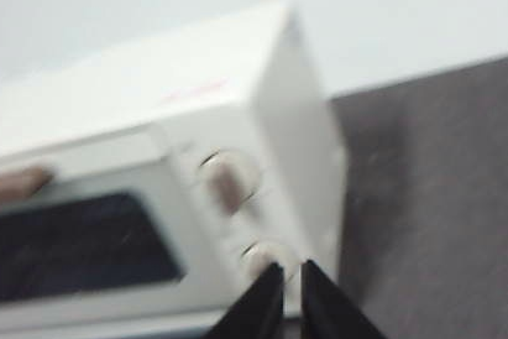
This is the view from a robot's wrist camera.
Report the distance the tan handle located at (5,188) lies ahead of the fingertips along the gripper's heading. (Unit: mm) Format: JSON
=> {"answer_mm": 208}
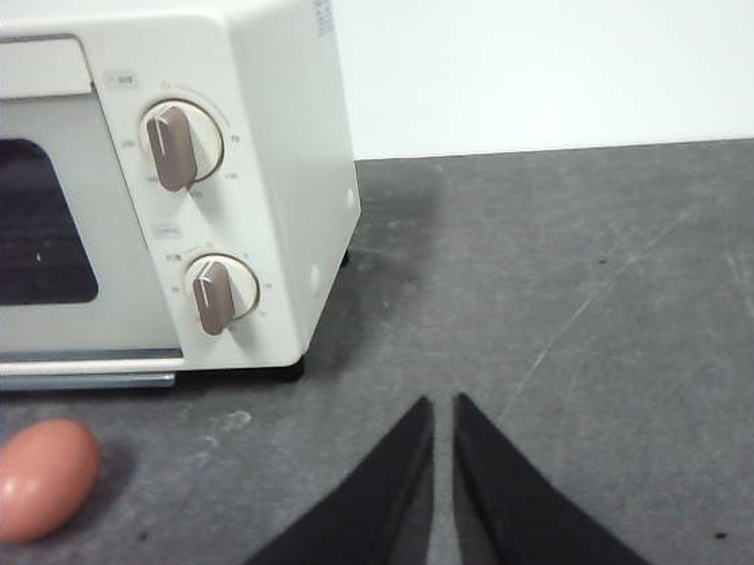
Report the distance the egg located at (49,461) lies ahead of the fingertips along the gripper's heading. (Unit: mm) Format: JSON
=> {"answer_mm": 117}
